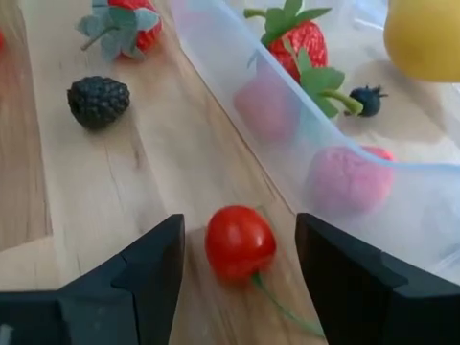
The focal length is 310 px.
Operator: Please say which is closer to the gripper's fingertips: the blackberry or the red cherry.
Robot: the red cherry
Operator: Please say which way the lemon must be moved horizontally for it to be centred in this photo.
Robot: left
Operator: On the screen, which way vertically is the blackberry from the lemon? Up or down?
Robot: down
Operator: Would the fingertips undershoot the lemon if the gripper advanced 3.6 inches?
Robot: no
